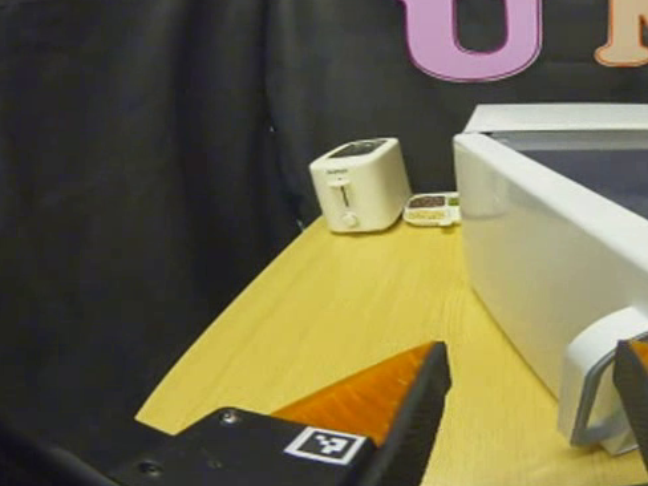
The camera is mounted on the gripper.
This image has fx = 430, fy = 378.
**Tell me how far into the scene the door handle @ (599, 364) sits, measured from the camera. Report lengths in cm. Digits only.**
14.7

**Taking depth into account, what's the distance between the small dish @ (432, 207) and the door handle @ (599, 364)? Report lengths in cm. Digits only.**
65.2

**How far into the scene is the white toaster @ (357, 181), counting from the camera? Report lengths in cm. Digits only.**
69.3

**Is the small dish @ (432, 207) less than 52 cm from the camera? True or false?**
False.

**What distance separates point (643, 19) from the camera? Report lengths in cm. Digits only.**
50.7

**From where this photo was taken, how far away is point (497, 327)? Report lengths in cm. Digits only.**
43.4

